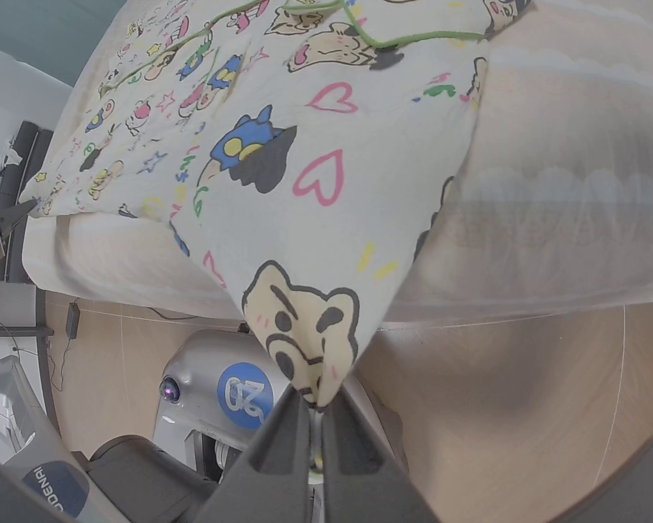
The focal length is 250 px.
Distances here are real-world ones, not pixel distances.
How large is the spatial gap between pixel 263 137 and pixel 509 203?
116 millimetres

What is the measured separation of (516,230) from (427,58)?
0.092 meters

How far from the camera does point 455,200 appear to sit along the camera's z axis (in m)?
0.102

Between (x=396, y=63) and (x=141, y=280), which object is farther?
(x=141, y=280)

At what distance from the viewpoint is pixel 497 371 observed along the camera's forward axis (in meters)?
0.428

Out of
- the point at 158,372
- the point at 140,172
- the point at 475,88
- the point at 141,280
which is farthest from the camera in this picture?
the point at 158,372

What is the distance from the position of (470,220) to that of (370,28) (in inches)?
4.53

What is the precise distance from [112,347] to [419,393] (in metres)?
1.193

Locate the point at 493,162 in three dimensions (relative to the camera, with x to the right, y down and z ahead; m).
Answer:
(0.077, -0.044, 0.095)

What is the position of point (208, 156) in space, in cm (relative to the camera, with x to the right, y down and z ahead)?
(-6.3, -5.6, 11.7)

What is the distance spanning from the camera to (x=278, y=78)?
113 millimetres

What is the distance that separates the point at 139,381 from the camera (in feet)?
2.441

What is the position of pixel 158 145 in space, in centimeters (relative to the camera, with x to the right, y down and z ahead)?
(-13.1, -9.0, 15.5)

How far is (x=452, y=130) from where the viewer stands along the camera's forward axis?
9.0 cm

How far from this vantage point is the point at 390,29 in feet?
0.318

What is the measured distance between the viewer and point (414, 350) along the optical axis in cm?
48.5

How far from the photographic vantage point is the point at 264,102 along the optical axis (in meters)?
0.111

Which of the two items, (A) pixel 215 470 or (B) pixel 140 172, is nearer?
(B) pixel 140 172

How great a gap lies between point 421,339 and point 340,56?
0.502 metres

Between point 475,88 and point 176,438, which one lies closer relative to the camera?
point 475,88

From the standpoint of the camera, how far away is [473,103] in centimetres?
9.0

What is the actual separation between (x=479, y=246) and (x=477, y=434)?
55.0 cm

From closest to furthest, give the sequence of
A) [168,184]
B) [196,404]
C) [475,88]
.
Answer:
[475,88], [168,184], [196,404]
